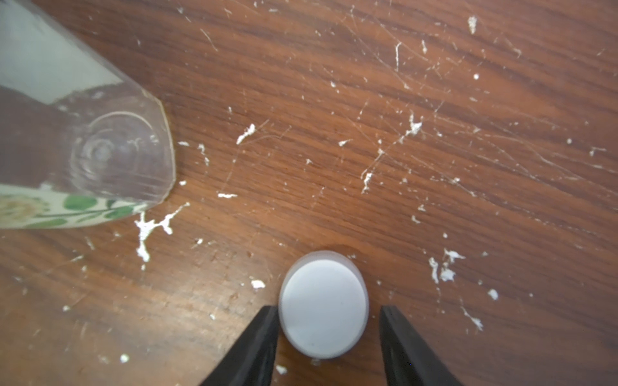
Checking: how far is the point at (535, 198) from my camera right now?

11.7 centimeters

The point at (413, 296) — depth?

10.7 centimeters

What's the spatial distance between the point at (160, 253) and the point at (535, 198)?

19.9 centimeters

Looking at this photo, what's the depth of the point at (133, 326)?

10.3 centimeters

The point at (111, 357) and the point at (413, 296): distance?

14.7 centimeters

